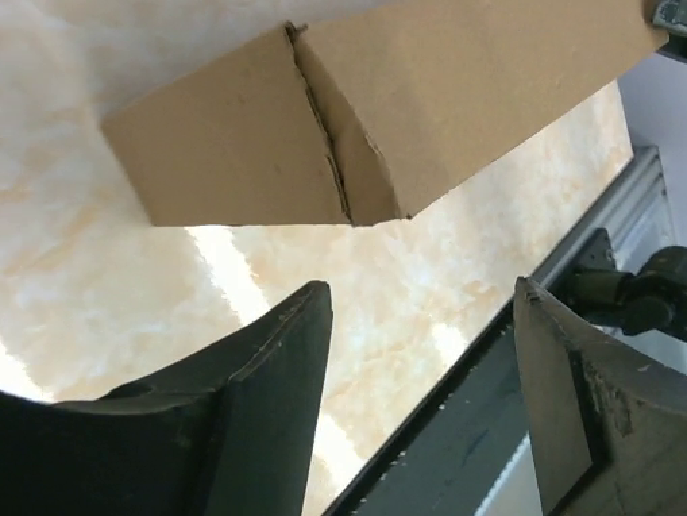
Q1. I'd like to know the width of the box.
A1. Best guess: 6.2 cm.

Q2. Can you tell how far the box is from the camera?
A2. Roughly 14.7 cm.

